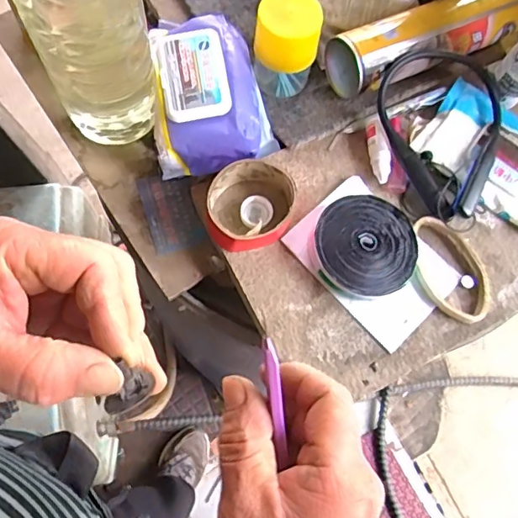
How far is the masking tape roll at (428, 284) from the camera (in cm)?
49.2
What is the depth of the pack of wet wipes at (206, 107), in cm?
51.3
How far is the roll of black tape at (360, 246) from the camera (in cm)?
48.3
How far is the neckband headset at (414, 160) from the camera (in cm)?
51.6
